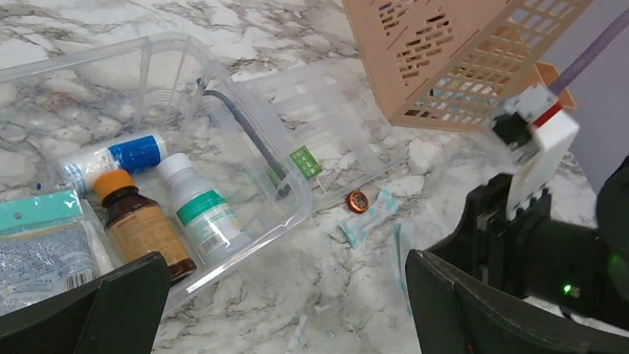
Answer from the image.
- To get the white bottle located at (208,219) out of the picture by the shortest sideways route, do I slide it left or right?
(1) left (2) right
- (1) left
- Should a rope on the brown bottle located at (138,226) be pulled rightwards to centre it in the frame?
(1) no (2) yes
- (2) yes
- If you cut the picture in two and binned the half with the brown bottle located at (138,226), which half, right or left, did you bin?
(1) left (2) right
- (1) left
